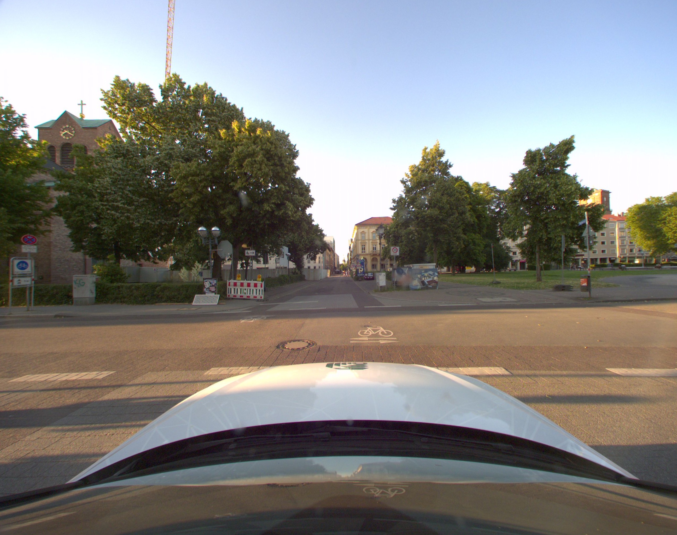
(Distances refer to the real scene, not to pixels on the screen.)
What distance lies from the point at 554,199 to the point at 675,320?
11352mm

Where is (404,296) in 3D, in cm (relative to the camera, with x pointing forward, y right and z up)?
(1358, 331, -162)

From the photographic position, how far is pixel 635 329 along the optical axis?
5730 millimetres

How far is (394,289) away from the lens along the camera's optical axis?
17.0 metres

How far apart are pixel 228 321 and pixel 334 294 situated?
9355mm

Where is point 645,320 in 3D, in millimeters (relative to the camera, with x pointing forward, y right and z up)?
(6592, 7854, -1387)

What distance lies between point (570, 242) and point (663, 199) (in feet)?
328

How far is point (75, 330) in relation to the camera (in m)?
7.04

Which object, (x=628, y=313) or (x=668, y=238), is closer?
(x=628, y=313)

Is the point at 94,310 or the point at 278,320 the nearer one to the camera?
the point at 278,320

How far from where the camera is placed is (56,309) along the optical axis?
11010 mm

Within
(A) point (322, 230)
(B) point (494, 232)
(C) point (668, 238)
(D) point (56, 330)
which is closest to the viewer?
(D) point (56, 330)

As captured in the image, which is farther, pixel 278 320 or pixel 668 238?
pixel 668 238

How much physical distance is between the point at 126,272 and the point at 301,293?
38.5ft

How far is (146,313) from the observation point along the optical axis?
10329 mm

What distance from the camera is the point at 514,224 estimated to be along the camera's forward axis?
57.3 feet

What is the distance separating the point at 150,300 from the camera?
41.2 ft

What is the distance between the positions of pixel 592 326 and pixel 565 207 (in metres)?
13.1

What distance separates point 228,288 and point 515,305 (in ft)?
48.0

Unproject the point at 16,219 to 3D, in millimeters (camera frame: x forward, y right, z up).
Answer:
(26517, -34228, 4842)

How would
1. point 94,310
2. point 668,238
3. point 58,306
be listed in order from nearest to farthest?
point 94,310, point 58,306, point 668,238

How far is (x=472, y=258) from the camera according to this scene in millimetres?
35647

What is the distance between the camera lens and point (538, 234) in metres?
16.9
